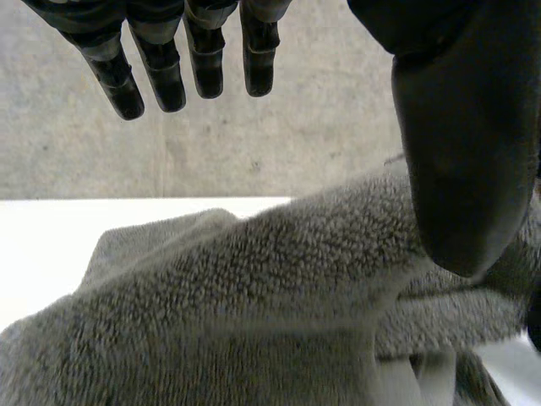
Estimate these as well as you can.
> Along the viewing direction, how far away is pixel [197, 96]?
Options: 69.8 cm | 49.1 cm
69.8 cm
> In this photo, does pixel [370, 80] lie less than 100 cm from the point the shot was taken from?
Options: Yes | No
Yes
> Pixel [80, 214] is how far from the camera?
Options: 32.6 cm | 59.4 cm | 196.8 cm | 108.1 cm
59.4 cm
